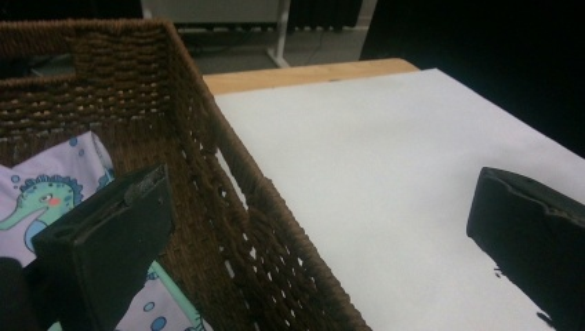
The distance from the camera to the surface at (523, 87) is 85.1 centimetres.
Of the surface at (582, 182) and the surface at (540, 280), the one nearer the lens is the surface at (540, 280).
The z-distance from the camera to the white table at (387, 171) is 37.4 centimetres.
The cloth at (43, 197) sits 24.7 centimetres from the camera.
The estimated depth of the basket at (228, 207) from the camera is 22.9 centimetres.
